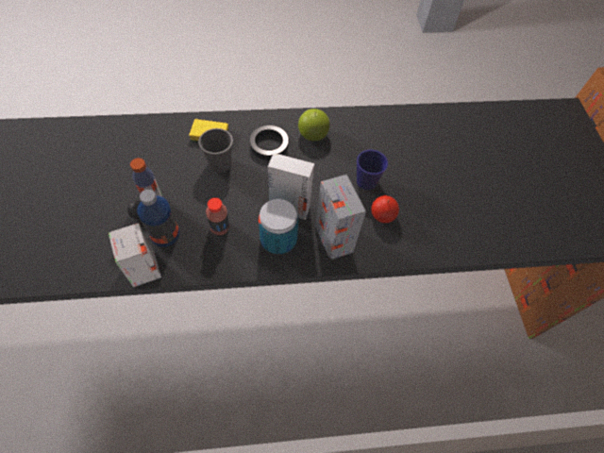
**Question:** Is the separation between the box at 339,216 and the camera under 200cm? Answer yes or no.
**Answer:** yes

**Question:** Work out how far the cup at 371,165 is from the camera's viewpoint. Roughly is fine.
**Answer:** As far as I can tell, the cup at 371,165 is 112cm from the camera.

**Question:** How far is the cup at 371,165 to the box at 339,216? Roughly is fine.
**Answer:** The real-world distance between the cup at 371,165 and the box at 339,216 is approximately 31cm.

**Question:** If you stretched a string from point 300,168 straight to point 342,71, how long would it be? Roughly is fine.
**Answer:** From point 300,168 to point 342,71 it is 160cm.

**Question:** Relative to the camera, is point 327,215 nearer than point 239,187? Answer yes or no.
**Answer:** yes

